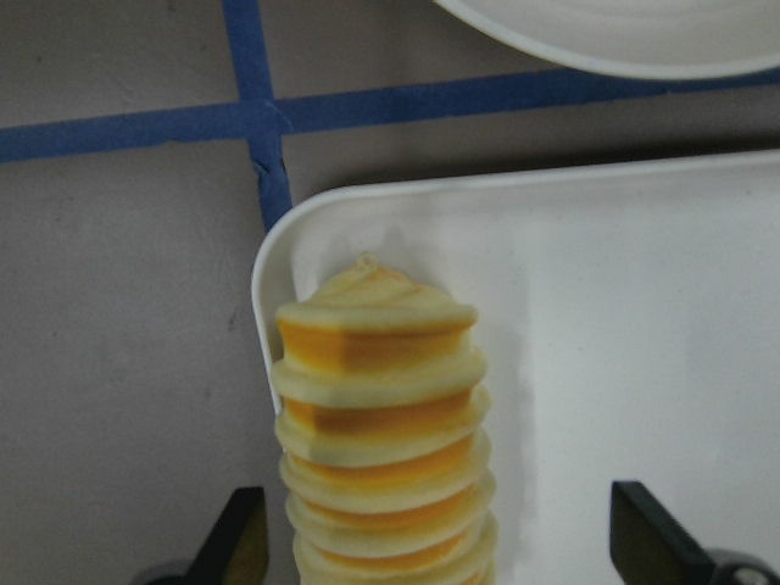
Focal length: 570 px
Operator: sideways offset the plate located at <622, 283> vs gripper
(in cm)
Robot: Right: 6 cm.
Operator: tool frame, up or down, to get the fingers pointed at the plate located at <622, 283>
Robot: Up.
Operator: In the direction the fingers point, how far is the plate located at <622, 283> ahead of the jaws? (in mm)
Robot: 27 mm.
